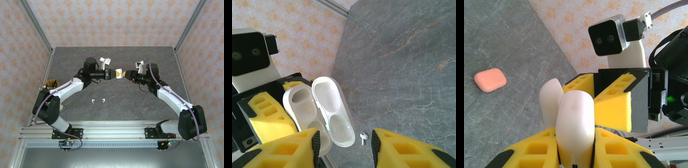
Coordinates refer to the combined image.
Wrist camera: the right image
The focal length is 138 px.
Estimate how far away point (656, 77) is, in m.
0.152
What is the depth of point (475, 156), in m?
0.227
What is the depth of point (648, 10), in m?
0.522
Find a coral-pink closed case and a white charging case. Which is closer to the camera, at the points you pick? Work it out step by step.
Coral-pink closed case: pixel (490, 79), depth ≈ 28.4 cm
White charging case: pixel (574, 119), depth ≈ 6.6 cm
Comparison: 6.6 < 28.4
Answer: white charging case
